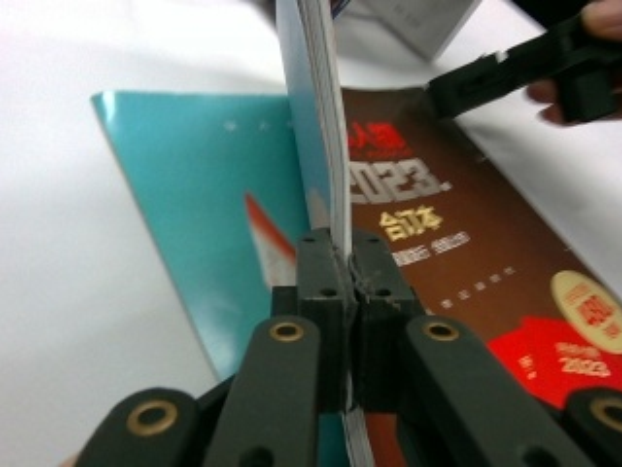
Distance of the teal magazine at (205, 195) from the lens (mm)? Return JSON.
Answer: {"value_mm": 153}
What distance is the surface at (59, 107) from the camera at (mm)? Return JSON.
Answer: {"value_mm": 149}
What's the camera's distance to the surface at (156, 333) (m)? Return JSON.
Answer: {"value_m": 0.115}
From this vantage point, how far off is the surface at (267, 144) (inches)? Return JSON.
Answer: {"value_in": 7.3}
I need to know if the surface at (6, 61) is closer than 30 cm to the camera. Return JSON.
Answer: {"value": true}
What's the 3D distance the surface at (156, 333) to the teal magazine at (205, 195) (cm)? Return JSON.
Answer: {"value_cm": 5.7}
